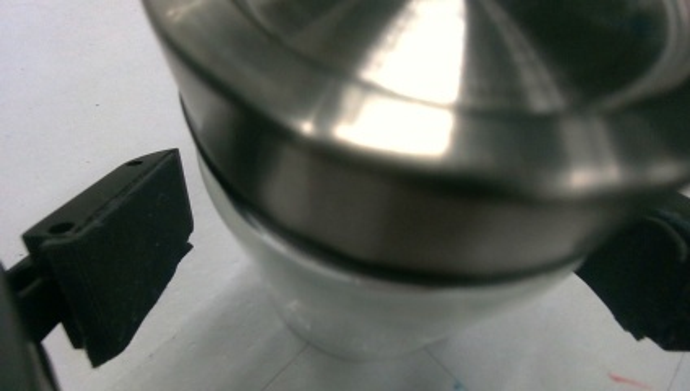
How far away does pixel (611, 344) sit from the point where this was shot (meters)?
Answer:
0.12 meters.
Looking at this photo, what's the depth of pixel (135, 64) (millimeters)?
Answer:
178 millimeters.
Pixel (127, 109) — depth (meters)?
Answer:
0.16 meters.
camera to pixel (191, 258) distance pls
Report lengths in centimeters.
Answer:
13 centimeters.
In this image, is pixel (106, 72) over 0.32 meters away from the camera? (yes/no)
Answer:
No.
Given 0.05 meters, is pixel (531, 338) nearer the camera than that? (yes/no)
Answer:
No.
